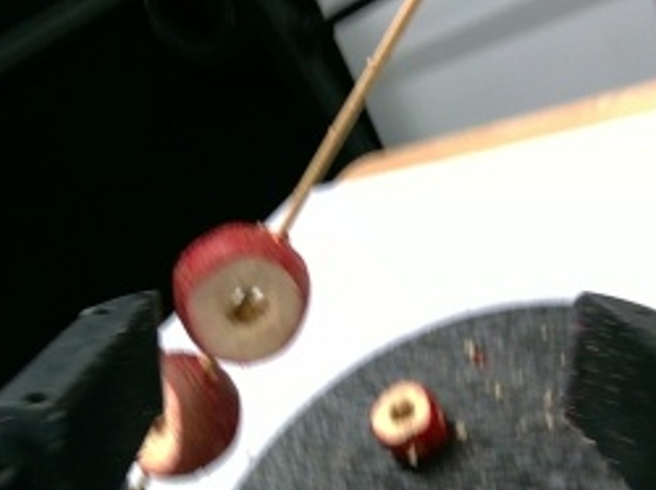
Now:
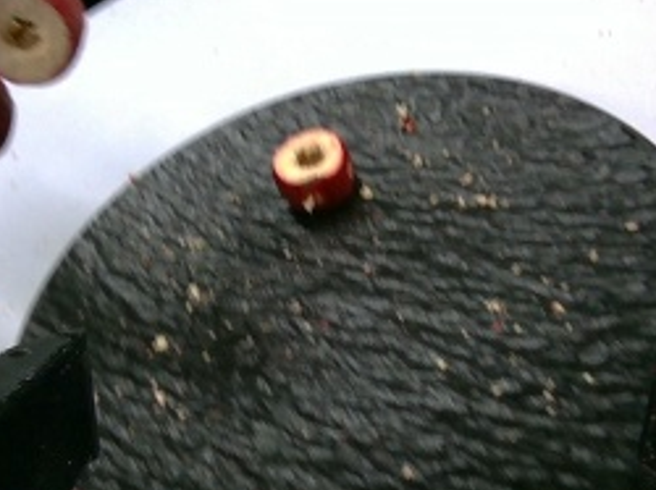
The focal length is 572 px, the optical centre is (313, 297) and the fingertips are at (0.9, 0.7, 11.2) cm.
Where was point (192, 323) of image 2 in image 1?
out of view
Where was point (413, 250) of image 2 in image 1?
[520, 476]
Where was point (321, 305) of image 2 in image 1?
out of view
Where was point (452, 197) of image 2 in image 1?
[540, 417]
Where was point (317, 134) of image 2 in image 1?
[403, 389]
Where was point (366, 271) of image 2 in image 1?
out of view
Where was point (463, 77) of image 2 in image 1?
[514, 308]
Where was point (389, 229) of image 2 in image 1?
[491, 459]
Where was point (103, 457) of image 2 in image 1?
out of view
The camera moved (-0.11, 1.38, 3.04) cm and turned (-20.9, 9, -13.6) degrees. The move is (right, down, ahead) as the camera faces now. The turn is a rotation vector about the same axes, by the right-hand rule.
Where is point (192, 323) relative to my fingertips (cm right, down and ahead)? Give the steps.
Match in image 1: out of view, so can't triangulate
Estimated depth: about 19.2 cm
Right of the camera = (x - centre x) * depth / focal length = (192 - 313) * 19.2 / 572 = -4.1 cm
Down from the camera = (y - centre y) * depth / focal length = (323 - 297) * 19.2 / 572 = 0.9 cm
Offset = (right, down, depth) - fingertips = (-4.1, 0.9, 19.2) - (0.9, 0.7, 11.2) = (-5.0, 0.2, 8.0) cm
Between the fingers? no
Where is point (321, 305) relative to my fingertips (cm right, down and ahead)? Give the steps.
Match in image 1: out of view, so can't triangulate
Estimated depth: about 18.2 cm
Right of the camera = (x - centre x) * depth / focal length = (321 - 313) * 18.2 / 572 = 0.3 cm
Down from the camera = (y - centre y) * depth / focal length = (305 - 297) * 18.2 / 572 = 0.3 cm
Offset = (right, down, depth) - fingertips = (0.3, 0.3, 18.2) - (0.9, 0.7, 11.2) = (-0.6, -0.4, 7.0) cm
Between the fingers? no
